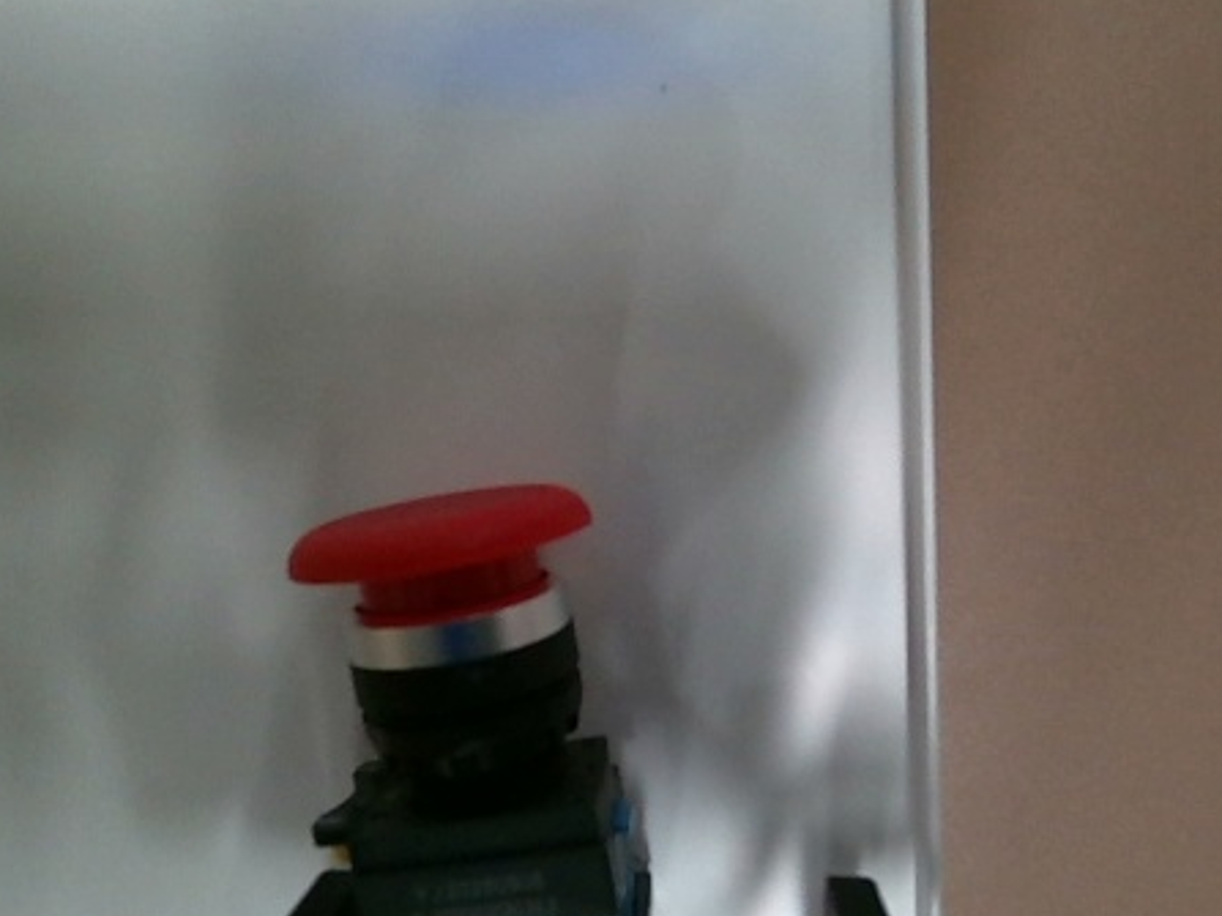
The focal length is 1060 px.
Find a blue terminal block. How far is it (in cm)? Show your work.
Pixel: (490, 838)
Edges: (314, 832), (619, 779)
Apparent size = sqrt((619 - 314)**2 + (832 - 779)**2) = 310 px
Real size ~ 4.0 cm
Distance = focal length * real size / apparent size = 1060 * 4.0 / 310 = 13.7 cm
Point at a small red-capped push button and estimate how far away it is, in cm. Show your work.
Pixel: (430, 561)
Edges: (306, 581), (556, 540)
Apparent size = sqrt((556 - 306)**2 + (581 - 540)**2) = 253 px
Real size ~ 3.2 cm
Distance = focal length * real size / apparent size = 1060 * 3.2 / 253 = 13.4 cm
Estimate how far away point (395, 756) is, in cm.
13.5
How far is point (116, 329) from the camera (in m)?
0.159
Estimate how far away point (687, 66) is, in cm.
15.3
